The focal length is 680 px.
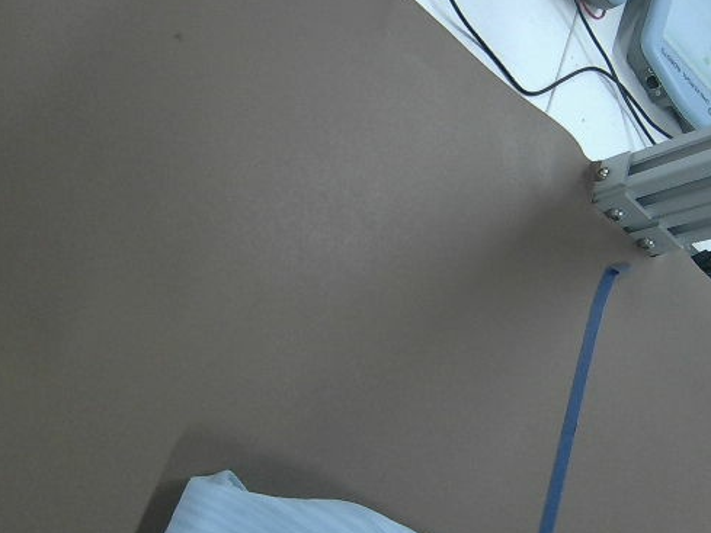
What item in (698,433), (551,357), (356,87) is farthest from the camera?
(698,433)

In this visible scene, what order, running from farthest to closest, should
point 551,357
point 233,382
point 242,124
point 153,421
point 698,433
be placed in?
1. point 698,433
2. point 551,357
3. point 242,124
4. point 233,382
5. point 153,421

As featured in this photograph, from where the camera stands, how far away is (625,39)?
693 millimetres

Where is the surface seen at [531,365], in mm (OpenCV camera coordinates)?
(93, 53, 367)

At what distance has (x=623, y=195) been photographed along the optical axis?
0.404m

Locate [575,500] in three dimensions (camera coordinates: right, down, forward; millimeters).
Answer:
(115, 123, 365)

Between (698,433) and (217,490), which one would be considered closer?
(217,490)

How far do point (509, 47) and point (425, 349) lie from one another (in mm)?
357

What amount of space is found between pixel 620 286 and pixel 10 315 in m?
0.343

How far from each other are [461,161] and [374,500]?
181 mm

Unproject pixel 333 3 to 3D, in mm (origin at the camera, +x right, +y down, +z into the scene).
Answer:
(-11, -133, 339)

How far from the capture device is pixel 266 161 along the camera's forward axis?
298 mm

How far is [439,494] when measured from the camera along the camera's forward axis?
316mm

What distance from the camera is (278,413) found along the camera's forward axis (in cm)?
27.7

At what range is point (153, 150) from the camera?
0.268 meters

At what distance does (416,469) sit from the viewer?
1.020 feet

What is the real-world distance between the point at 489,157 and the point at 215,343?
7.71 inches

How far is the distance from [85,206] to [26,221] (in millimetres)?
21

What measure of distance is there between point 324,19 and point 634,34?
1.553ft

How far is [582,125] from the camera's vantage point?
0.621 metres

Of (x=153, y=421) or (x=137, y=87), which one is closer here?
(x=153, y=421)

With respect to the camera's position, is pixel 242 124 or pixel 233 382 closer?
pixel 233 382

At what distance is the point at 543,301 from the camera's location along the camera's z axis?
383mm
